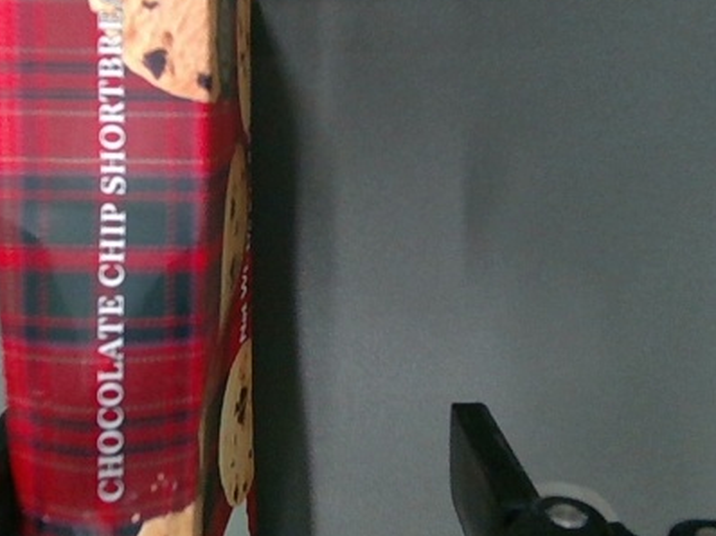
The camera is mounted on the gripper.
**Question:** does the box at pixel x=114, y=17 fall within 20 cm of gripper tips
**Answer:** Yes.

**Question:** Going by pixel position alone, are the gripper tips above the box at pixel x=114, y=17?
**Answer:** No.

